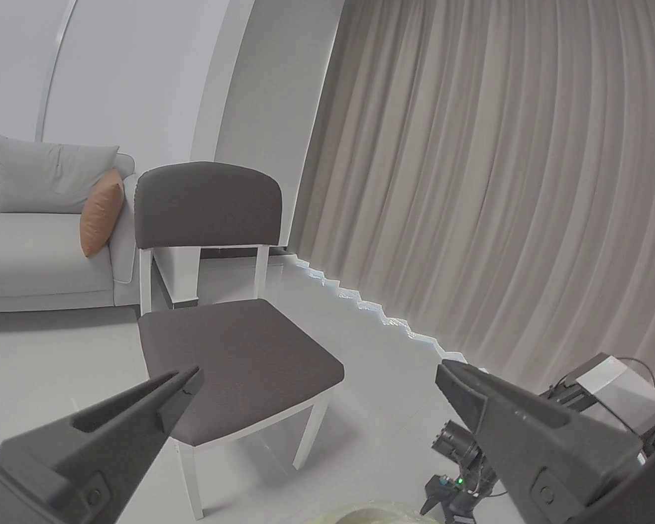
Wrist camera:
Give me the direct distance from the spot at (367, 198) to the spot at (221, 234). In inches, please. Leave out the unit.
55.1
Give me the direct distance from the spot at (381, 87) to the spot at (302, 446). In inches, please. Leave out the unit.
84.6
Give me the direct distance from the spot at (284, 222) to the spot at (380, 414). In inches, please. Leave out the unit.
72.9
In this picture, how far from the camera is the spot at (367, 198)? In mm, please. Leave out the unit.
1835
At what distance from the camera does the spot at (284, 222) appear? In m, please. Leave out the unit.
2.406
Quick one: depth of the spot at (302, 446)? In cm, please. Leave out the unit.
65.3
